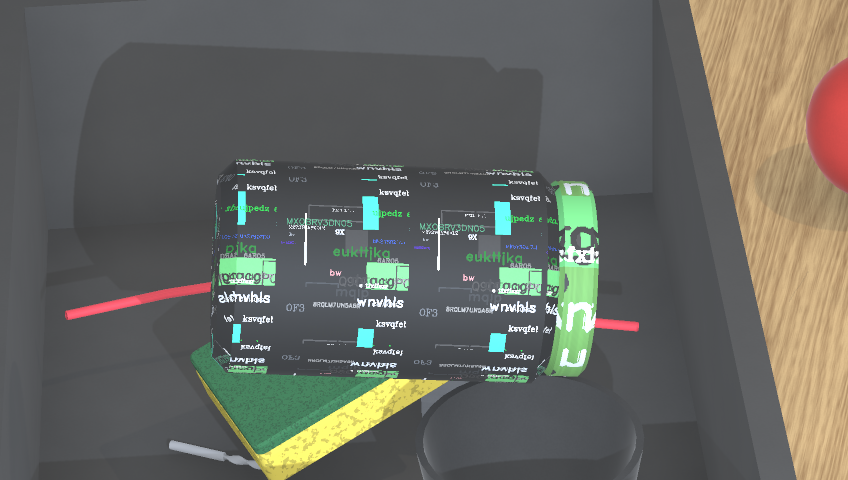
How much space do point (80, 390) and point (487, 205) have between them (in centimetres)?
26.0

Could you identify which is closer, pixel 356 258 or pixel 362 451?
pixel 356 258

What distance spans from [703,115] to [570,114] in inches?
5.75

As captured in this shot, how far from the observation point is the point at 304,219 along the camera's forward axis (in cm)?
143.5

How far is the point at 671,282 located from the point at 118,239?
0.25 meters

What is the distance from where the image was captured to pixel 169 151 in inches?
67.33

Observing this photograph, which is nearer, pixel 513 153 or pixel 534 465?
pixel 534 465

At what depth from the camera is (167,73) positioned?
5.535 ft

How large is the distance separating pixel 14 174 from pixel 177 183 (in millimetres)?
174

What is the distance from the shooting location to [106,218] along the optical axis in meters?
1.73

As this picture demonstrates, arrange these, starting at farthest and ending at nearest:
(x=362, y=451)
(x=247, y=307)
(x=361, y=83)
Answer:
1. (x=361, y=83)
2. (x=362, y=451)
3. (x=247, y=307)

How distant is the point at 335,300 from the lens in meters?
1.43

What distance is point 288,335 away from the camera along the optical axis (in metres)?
1.44

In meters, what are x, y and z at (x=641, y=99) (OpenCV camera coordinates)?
(0.097, -0.063, 1.709)

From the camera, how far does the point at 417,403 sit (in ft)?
5.29

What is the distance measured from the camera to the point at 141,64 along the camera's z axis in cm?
168.4

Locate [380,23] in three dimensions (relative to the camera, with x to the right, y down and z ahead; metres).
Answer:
(-0.019, -0.095, 1.679)

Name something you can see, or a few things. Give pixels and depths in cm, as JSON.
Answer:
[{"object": "jar", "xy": [401, 272], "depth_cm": 143.4}]
